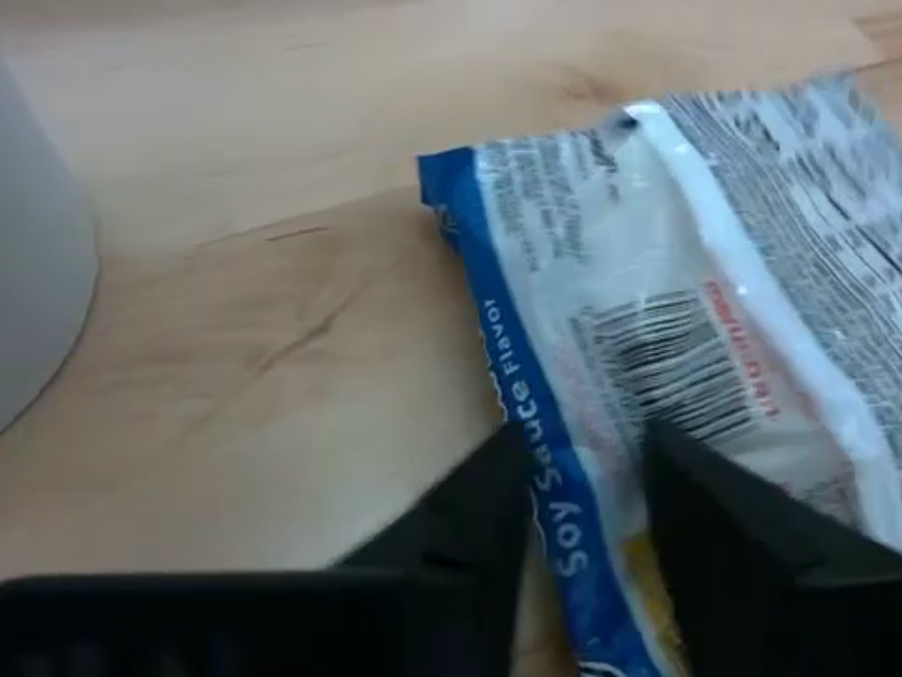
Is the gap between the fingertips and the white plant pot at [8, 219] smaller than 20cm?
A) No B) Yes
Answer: B)
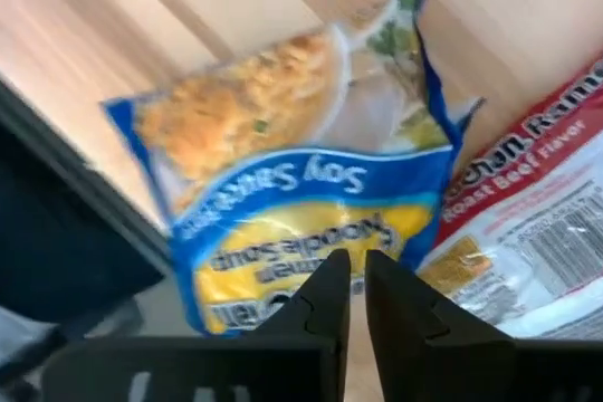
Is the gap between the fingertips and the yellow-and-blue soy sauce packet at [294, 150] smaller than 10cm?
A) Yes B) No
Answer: A)
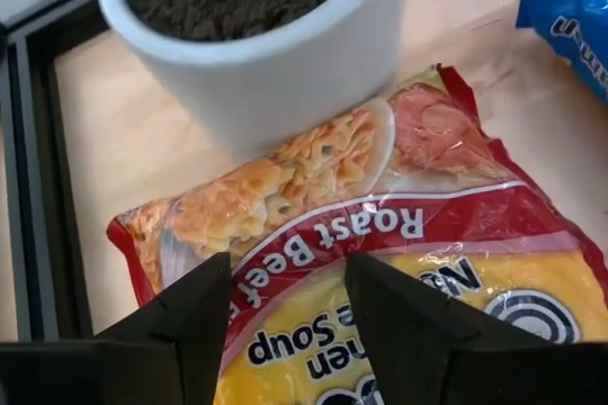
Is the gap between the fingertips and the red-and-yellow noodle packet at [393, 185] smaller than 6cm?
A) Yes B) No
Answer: A)
